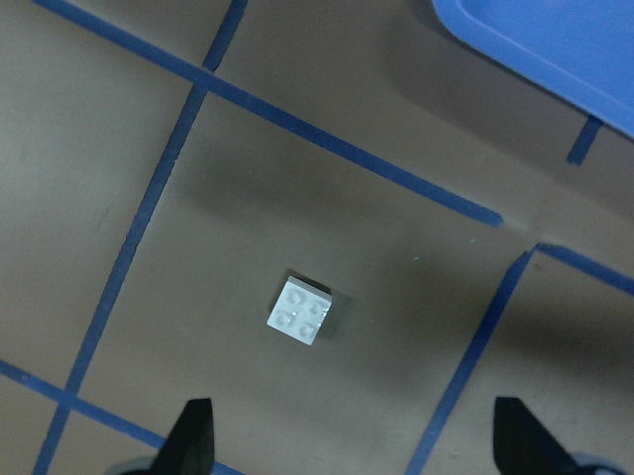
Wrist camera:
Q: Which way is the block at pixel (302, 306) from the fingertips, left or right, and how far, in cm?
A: Left: 2.4 cm
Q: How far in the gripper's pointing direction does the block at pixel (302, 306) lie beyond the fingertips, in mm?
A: Approx. 132 mm
